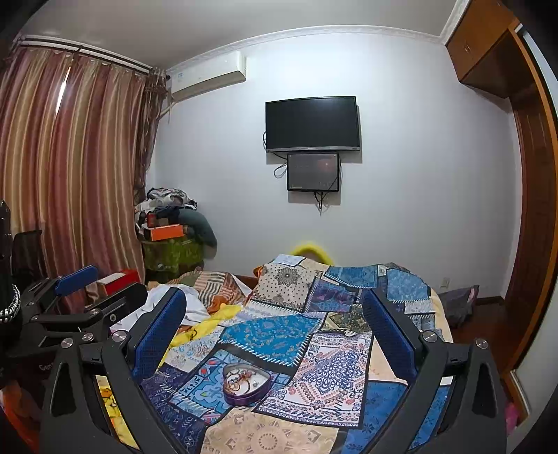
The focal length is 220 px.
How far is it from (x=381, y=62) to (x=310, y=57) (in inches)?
24.60

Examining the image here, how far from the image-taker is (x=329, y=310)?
68.5 cm

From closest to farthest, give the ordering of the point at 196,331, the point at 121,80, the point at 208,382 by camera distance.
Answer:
the point at 208,382 → the point at 196,331 → the point at 121,80

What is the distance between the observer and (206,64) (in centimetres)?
157.2

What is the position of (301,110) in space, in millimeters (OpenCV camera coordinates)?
(230, -941, 1480)

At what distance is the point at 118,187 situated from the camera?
1579mm

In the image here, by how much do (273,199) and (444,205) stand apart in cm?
143.1

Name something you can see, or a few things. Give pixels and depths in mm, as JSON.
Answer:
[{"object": "tin", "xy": [246, 385], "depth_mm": 340}]

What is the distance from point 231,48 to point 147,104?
108.6cm

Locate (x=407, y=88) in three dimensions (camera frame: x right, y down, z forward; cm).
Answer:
(111.0, -117.0, 120.8)

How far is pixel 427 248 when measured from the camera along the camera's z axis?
4.603 feet

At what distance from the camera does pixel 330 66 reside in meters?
1.382

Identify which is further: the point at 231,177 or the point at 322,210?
the point at 231,177

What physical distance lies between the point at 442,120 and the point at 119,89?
299.5cm

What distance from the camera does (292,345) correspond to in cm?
48.7

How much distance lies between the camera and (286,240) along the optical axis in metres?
1.785

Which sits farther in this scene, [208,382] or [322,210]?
[322,210]

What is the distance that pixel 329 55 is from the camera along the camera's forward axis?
135.8 cm
